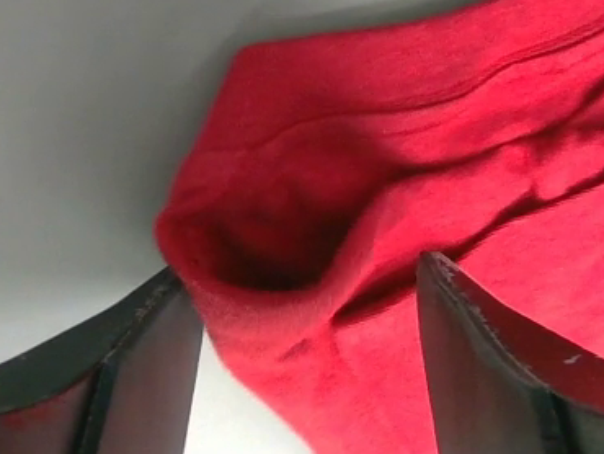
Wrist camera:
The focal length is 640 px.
Does the spot at (x=506, y=211) appear deeper in the image than the spot at (x=276, y=165)? Return JSON.
=> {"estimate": true}
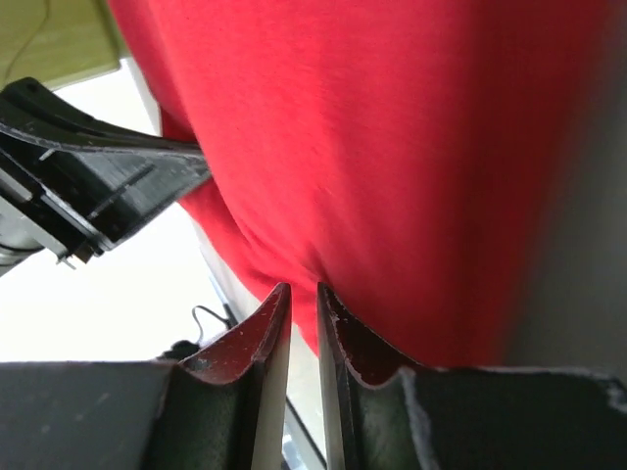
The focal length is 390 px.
Does the spot at (x=161, y=145) appear deeper in the image than the spot at (x=244, y=218)? Return JSON.
=> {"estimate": true}
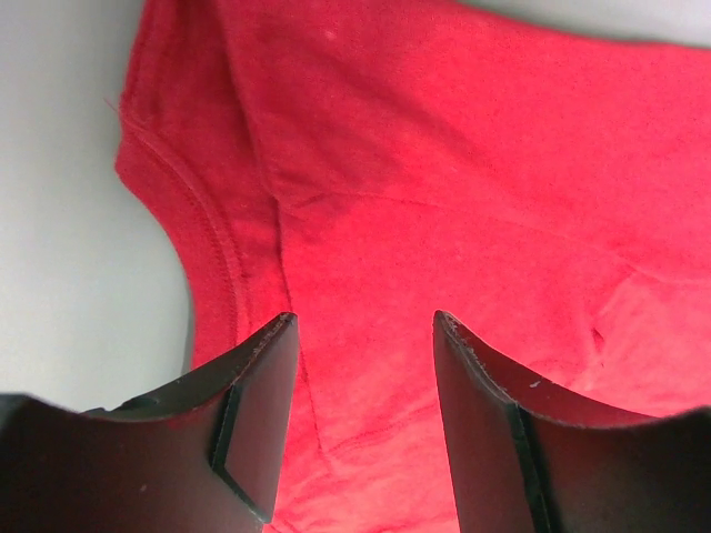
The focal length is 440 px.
Does the spot at (x=166, y=247) appear deeper in the image than the spot at (x=44, y=169)? Return JSON.
=> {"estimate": true}
